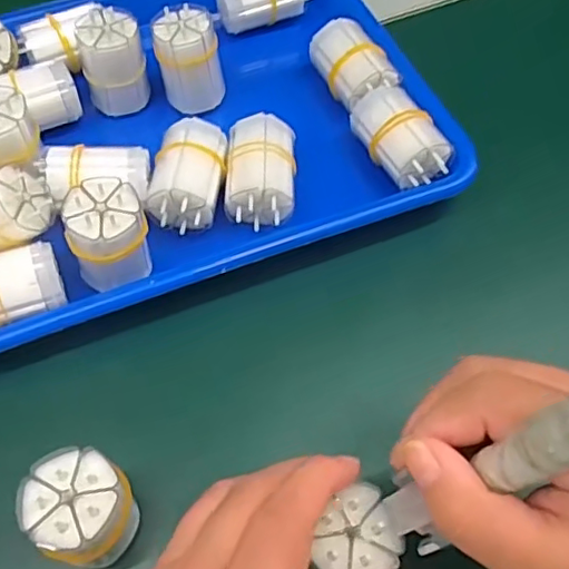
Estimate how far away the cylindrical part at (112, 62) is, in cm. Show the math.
Edge pixels: (100, 6), (123, 116)
Actual size ≈ 7.2 cm
Size in pixels = √((123 − 100)² + (116 − 6)²) = 112 px
Focal length ≈ 650 px
Distance = focal length × actual size ÷ size in pixels = 650 × 7.2 ÷ 112 = 41.8 cm
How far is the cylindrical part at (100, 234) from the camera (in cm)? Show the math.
Edge pixels: (90, 177), (123, 285)
Actual size ≈ 6.0 cm
Size in pixels = √((123 − 90)² + (285 − 177)²) = 113 px
Distance = focal length × actual size ÷ size in pixels = 650 × 6.0 ÷ 113 = 34.5 cm
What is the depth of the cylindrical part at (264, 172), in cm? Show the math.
Edge pixels: (265, 113), (257, 232)
Actual size ≈ 7.1 cm
Size in pixels = √((265 − 257)² + (232 − 113)²) = 119 px
Distance = focal length × actual size ÷ size in pixels = 650 × 7.1 ÷ 119 = 38.8 cm
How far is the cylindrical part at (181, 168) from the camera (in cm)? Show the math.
Edge pixels: (207, 121), (180, 234)
Actual size ≈ 6.8 cm
Size in pixels = √((207 − 180)² + (234 − 121)²) = 116 px
Distance = focal length × actual size ÷ size in pixels = 650 × 6.8 ÷ 116 = 38.1 cm
